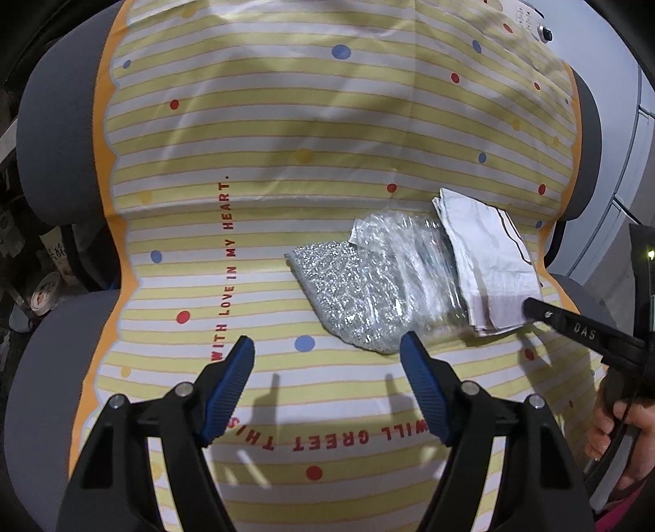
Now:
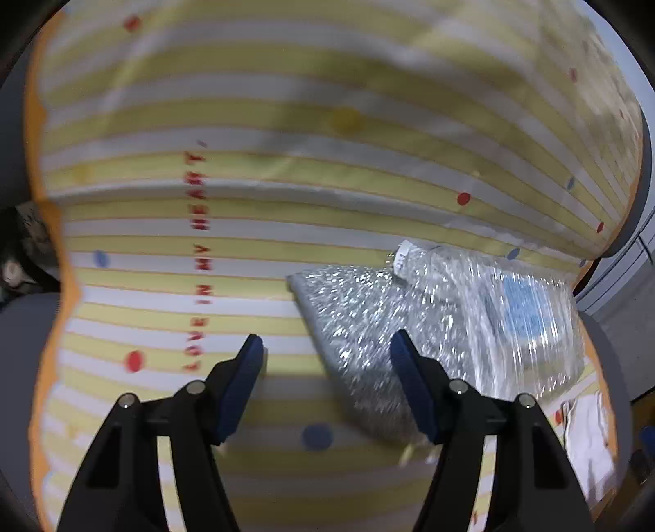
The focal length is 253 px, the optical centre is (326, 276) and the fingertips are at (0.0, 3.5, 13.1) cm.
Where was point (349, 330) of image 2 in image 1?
[329, 283]
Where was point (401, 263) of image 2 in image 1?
[356, 235]
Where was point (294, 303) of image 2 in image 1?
[291, 272]
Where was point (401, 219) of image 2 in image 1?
[351, 208]
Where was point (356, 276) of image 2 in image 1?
[328, 248]
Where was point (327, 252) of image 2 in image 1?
[307, 236]
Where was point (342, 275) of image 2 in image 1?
[318, 249]
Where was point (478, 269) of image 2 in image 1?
[411, 232]
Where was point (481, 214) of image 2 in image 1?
[409, 196]
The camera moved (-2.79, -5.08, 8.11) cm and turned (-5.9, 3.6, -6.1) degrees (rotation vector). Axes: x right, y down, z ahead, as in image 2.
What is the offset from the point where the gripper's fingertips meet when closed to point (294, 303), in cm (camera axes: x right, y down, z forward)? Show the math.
In image 1: (291, 272)
Lens distortion: small
With the camera's turn undone = (291, 272) rotated by (5.9, -3.6, 6.1) degrees = (276, 241)
Parallax in y = 241 - 303 = -62 px
Pixels from centre = 241 - 276 = -35 px
Depth = (focal length * move down - pixels from centre * move ahead) / parallax = (253 * (-5.08) - (-35) * 8.11) / (-62) = (-1285.24 - (-283.85)) / (-62) = -1001.39 / (-62) = 16.2 cm
Right of the camera = (x - centre x) * depth / focal length = (294 - 326) * 16.2 / 253 = -2.0 cm
Down from the camera = (y - centre y) * depth / focal length = (303 - 276) * 16.2 / 253 = 1.7 cm
Offset = (right, down, depth) - fingertips = (-2.0, 1.7, 16.2) - (0.0, 3.5, 13.1) = (-2.0, -1.8, 3.1) cm
Would closing now pinch that exact spot? no
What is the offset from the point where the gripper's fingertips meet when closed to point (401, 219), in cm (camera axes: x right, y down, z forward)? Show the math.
In image 1: (351, 208)
Lens distortion: small
With the camera's turn undone = (351, 208) rotated by (5.9, -3.6, 6.1) degrees = (344, 182)
Parallax in x = 344 - 401 = -57 px
Pixels from centre = 344 - 326 = 18 px
Depth = (focal length * move right - pixels from centre * move ahead) / parallax = (253 * (-2.79) - 18 * 8.11) / (-57) = (-705.87 - 145.98) / (-57) = -851.85 / (-57) = 14.9 cm
Right of the camera ~ 4.6 cm
Down from the camera ~ -3.6 cm
Offset = (right, down, depth) - fingertips = (4.6, -3.6, 14.9) - (0.0, 3.5, 13.1) = (4.6, -7.1, 1.8) cm
Would closing now pinch that exact spot? no
